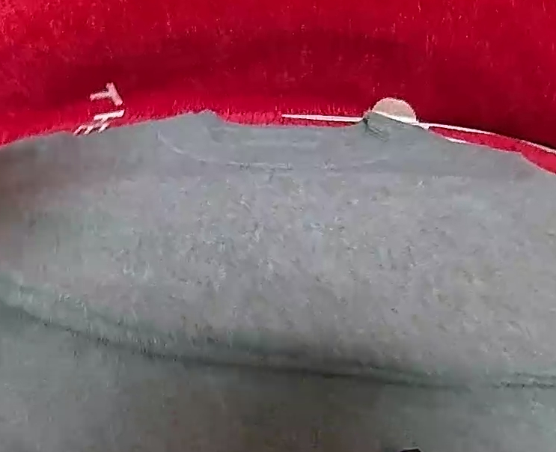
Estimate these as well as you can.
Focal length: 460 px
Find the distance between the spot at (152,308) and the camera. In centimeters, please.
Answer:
Somewhere near 15.0 centimeters.
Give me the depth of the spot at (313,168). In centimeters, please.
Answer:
25.5 centimeters, roughly.
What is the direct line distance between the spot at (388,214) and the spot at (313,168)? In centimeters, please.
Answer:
About 6.2 centimeters, straight-line.
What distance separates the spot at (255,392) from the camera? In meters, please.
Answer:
I'd estimate 0.128 meters.
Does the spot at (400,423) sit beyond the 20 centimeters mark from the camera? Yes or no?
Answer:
no
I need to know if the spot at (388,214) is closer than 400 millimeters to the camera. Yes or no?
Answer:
yes
